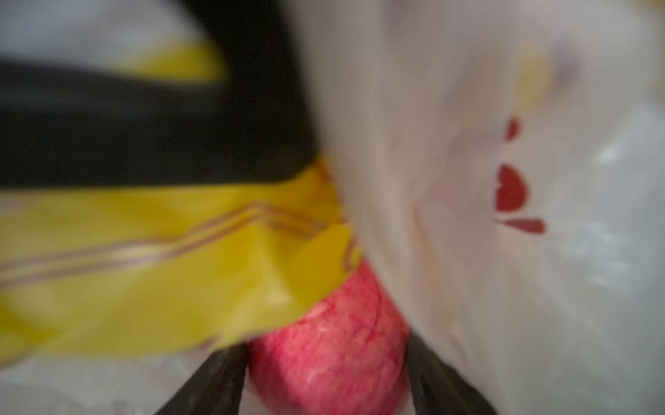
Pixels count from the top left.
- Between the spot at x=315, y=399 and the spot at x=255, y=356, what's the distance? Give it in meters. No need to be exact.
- 0.03 metres.
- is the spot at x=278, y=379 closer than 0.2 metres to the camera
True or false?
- True.
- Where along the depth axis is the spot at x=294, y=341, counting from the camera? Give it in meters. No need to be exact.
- 0.08 metres.
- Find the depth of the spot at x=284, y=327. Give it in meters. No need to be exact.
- 0.09 metres.
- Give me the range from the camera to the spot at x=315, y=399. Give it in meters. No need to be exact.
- 0.08 metres.
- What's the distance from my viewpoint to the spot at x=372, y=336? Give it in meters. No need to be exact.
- 0.08 metres.
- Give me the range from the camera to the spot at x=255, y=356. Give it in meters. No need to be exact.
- 0.09 metres.
